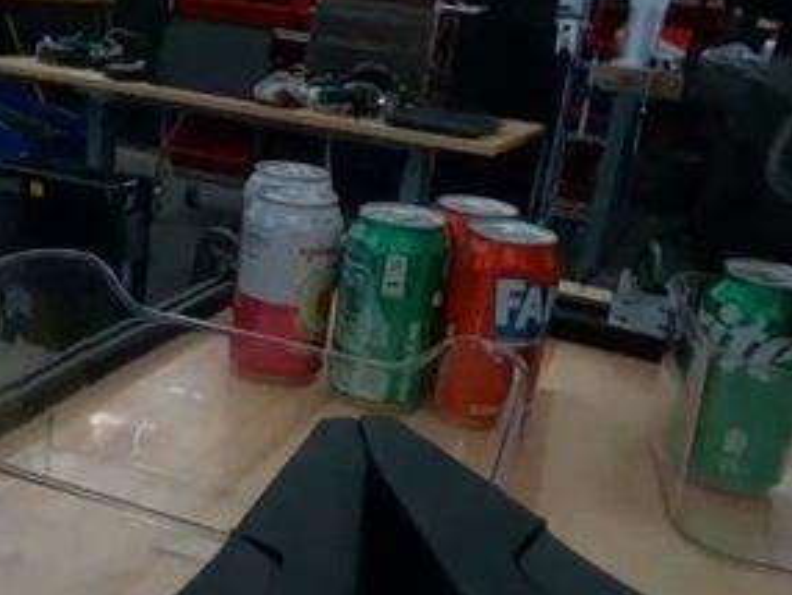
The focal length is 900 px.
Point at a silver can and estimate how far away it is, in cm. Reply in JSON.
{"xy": [292, 242], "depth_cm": 55.3}
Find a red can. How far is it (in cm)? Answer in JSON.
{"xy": [505, 261], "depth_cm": 52.0}
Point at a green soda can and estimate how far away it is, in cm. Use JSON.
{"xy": [757, 303], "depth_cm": 46.8}
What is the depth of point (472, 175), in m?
3.106
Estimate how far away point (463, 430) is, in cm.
55.3
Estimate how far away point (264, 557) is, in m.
0.071
